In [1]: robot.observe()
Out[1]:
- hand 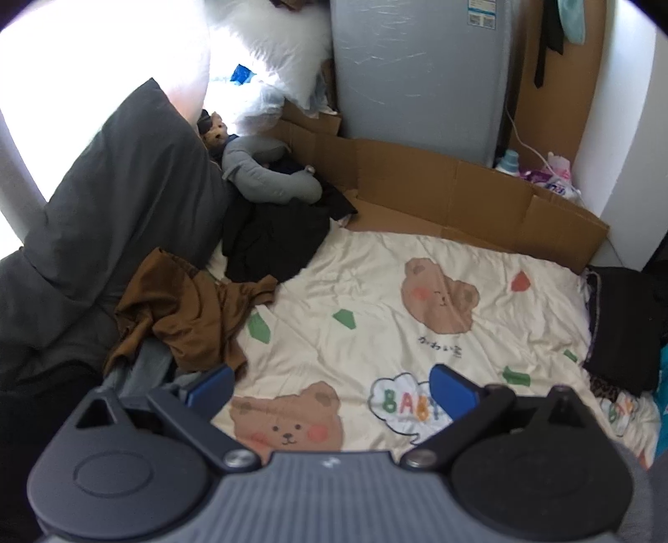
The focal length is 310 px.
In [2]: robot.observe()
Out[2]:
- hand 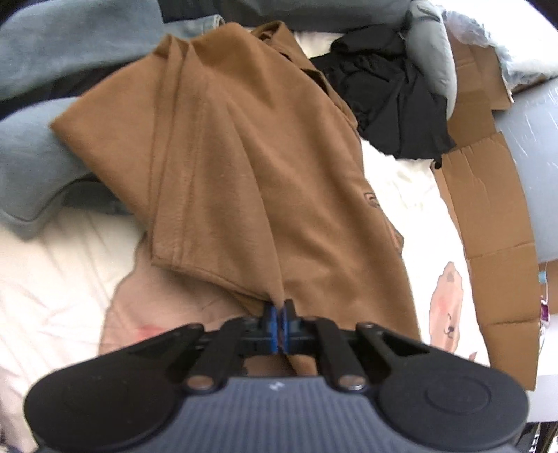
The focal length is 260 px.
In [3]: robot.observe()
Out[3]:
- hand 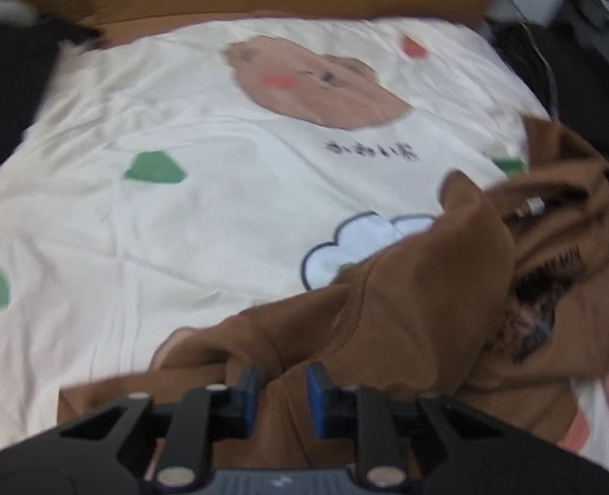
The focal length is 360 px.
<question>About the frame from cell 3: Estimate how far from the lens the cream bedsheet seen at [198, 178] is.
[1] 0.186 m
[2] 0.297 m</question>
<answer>2</answer>
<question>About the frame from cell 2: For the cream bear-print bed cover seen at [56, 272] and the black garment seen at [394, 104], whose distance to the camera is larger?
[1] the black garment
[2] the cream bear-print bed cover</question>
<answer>1</answer>
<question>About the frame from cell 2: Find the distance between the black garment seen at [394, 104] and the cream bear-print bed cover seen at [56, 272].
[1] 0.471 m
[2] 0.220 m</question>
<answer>1</answer>
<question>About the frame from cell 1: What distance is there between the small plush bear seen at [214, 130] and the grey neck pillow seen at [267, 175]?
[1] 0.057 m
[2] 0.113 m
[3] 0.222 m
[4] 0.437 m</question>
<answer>3</answer>
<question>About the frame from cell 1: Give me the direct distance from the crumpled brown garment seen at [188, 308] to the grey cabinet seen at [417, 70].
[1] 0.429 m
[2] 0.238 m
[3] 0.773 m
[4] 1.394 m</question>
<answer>3</answer>
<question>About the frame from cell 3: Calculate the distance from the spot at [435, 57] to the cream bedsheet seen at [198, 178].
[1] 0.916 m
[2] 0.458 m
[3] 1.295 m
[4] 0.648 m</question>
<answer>2</answer>
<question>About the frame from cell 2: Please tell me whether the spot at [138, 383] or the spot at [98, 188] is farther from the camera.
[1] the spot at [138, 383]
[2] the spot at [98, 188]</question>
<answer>2</answer>
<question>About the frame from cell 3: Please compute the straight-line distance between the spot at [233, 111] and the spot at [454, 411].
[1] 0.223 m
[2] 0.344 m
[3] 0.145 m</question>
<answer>2</answer>
